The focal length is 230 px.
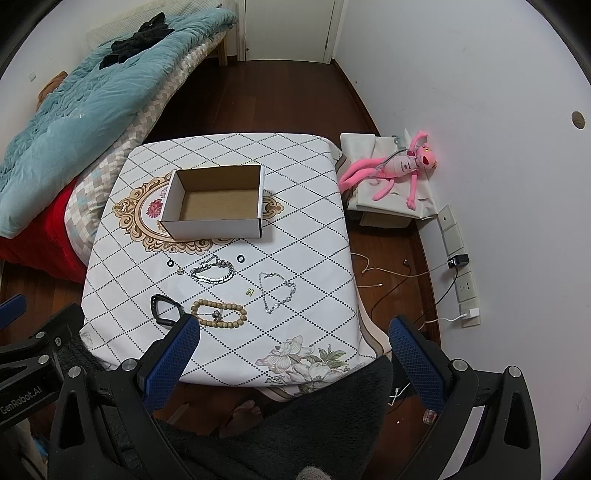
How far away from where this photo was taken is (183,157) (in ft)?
1.61

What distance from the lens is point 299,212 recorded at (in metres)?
0.45

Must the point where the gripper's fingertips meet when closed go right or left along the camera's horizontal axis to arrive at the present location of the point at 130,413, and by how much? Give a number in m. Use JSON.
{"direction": "left", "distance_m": 0.048}

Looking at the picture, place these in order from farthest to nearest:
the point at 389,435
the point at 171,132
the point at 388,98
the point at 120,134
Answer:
the point at 171,132, the point at 388,98, the point at 389,435, the point at 120,134

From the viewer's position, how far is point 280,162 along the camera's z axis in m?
0.50

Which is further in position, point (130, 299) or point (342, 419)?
point (130, 299)

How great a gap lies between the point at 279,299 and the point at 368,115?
55.41 inches

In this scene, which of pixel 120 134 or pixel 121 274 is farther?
pixel 120 134

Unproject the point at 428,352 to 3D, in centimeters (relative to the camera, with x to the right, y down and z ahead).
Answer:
(5.3, 4.0, 7.3)

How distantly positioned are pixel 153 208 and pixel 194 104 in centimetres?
133.6

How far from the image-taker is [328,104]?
1370 mm

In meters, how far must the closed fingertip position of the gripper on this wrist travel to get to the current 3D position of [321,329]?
0.26

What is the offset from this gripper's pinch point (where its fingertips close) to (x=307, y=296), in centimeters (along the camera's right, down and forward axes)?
(2.3, 4.1, 25.8)

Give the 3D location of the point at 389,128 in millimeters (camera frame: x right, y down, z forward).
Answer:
(515, -661, 1025)

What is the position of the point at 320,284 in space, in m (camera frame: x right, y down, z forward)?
(0.047, 0.058, 0.398)

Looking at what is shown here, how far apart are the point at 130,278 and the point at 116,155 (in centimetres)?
41.4

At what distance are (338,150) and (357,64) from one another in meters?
1.32

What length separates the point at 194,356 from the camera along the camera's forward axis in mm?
327

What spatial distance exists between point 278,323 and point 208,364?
0.461ft

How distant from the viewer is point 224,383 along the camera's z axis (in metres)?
0.32

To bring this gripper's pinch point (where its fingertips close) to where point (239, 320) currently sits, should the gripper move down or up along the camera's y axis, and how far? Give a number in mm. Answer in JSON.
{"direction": "down", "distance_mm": 77}

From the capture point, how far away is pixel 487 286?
1.692 feet

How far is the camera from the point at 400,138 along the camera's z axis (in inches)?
34.76

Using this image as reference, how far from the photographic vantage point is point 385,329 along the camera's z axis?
807 millimetres

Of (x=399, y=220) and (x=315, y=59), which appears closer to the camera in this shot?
(x=399, y=220)

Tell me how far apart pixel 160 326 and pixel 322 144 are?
55.4 cm

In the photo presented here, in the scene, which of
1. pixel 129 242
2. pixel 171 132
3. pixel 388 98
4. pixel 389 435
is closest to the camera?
pixel 129 242
